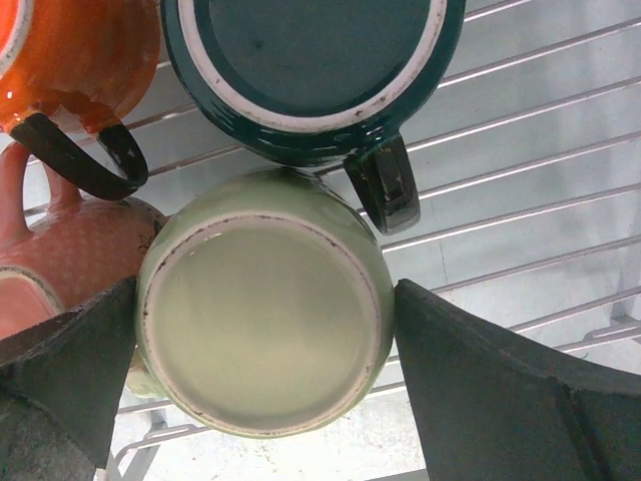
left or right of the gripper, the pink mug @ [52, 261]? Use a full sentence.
To bring the tool in line with the pink mug @ [52, 261], nudge it left.
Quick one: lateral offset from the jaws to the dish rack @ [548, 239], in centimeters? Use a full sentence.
Measured sideways from the fingers, the position of the dish rack @ [548, 239] is 16.2 cm right.
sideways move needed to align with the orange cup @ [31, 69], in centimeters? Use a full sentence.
Lining my fingers up with the orange cup @ [31, 69] takes a sideways move of 6.8 cm left.
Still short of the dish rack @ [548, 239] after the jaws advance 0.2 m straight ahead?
no
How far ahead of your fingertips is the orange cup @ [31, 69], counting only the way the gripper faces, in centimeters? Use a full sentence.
To be level with the orange cup @ [31, 69], the gripper must still advance 3.7 cm.
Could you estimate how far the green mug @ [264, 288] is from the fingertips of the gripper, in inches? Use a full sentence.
The green mug @ [264, 288] is located 0.9 in from the end effector's fingertips.
